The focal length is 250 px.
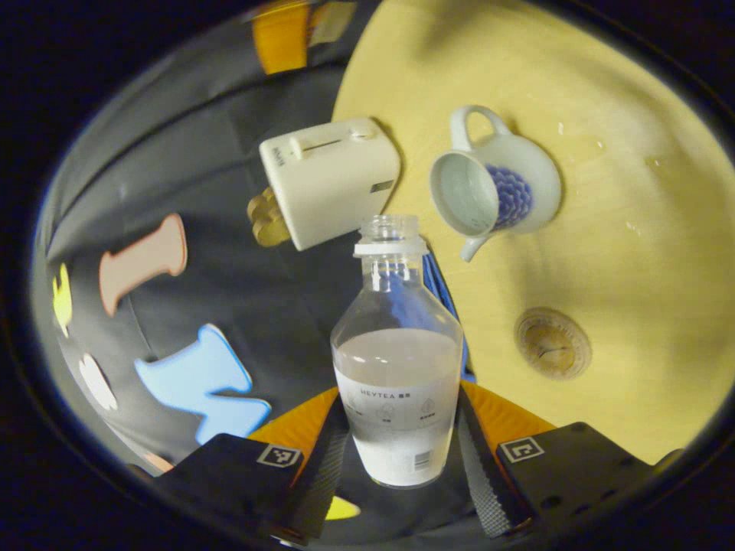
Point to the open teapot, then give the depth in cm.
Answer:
[495,180], 12.2 cm

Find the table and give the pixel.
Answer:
(652,252)

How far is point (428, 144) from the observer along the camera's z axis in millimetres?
248

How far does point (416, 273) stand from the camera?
0.107 m

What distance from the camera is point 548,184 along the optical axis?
0.410 ft

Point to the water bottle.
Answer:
[398,367]

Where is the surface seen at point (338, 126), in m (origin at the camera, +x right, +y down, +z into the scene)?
(-0.047, -0.240, 0.286)

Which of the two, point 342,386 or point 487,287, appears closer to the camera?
point 342,386

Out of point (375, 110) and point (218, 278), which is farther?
point (218, 278)

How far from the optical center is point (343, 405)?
122mm

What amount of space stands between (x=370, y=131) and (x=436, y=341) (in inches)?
13.10

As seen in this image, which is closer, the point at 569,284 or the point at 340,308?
the point at 569,284

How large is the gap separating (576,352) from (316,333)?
42.9cm

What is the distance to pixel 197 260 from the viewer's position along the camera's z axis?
1.361ft

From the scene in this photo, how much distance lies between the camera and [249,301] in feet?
1.416

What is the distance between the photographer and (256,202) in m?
0.327

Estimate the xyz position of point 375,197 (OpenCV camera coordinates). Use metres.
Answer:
(0.010, -0.135, 0.353)

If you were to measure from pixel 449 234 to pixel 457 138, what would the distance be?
0.184 metres

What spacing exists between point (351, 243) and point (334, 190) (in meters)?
0.209

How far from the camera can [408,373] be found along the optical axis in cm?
8.8
